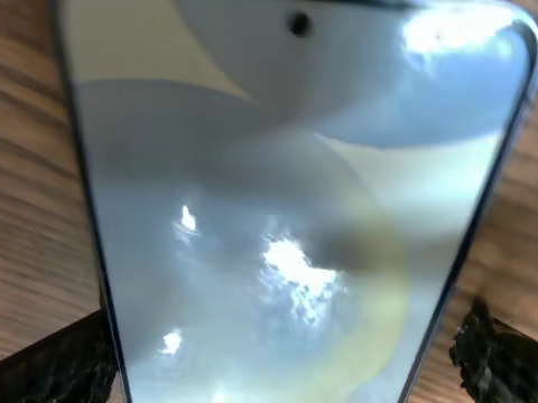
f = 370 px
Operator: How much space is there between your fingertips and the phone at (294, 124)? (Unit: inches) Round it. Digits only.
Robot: 2
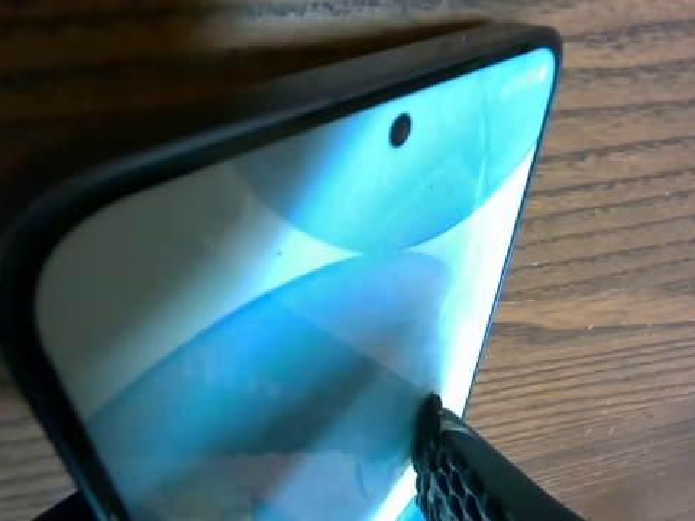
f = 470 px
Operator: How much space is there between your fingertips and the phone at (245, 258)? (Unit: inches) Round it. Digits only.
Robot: 2
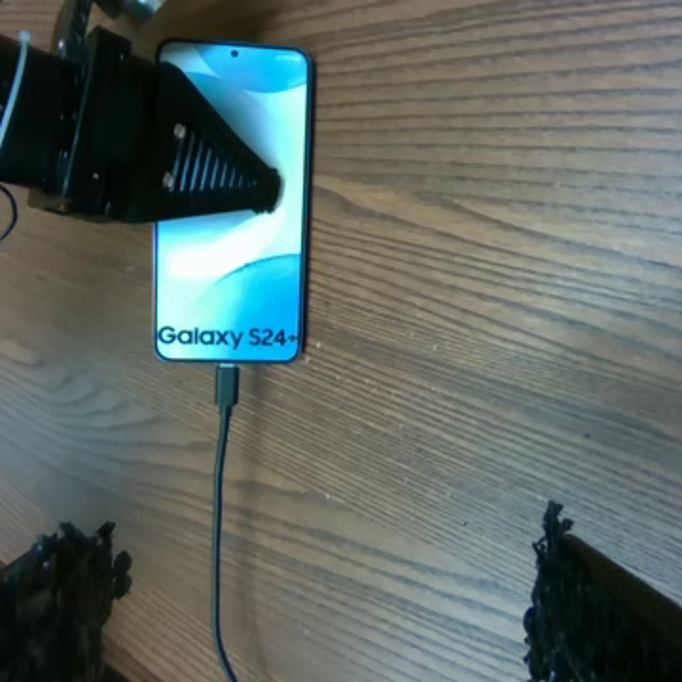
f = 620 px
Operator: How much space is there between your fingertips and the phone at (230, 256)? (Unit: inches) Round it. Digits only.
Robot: 9
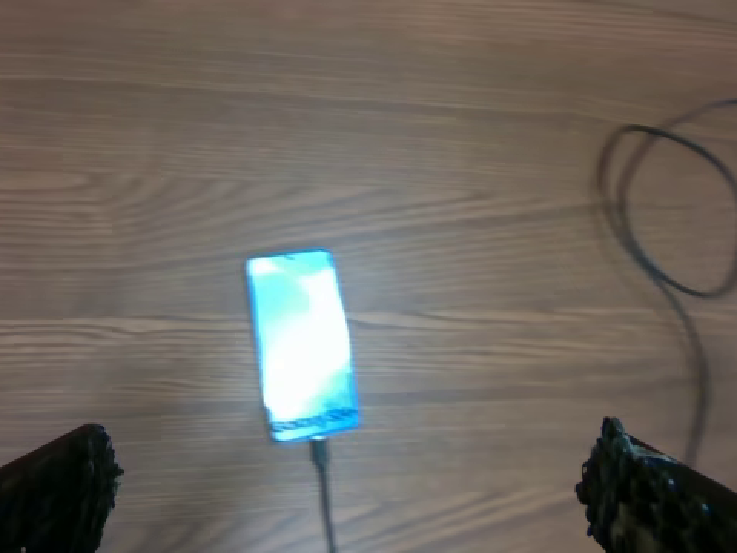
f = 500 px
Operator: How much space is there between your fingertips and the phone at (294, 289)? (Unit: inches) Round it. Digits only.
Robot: 14
